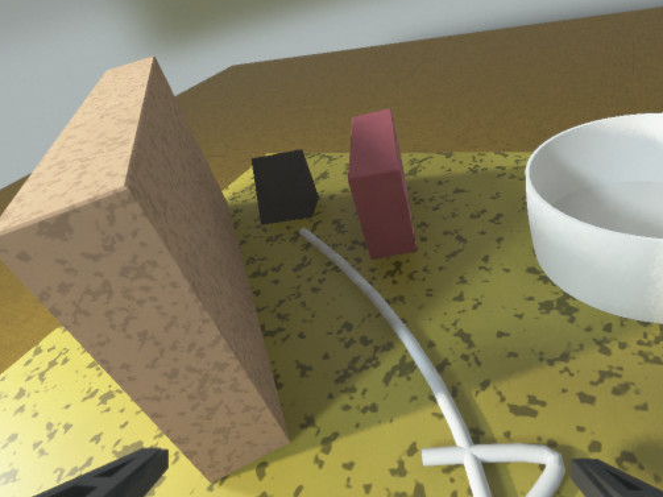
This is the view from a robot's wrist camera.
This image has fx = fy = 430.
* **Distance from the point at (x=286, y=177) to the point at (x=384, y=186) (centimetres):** 11.8 cm
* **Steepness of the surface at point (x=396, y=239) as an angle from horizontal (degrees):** 90 degrees
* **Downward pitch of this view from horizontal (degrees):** 35 degrees
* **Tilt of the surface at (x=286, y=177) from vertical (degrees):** 34 degrees
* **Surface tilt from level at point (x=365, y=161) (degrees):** 0 degrees
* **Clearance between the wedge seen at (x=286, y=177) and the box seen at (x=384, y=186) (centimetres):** 4.3 cm
